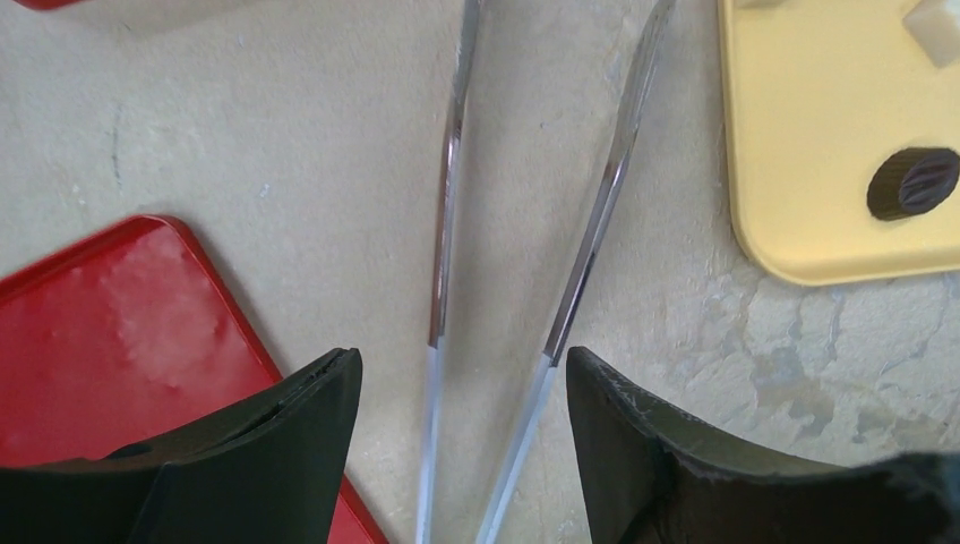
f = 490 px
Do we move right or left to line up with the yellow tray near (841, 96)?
right
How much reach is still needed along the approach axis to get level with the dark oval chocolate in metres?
0.084
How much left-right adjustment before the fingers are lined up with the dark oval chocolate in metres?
0.187 right
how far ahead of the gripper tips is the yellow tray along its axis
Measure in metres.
0.118
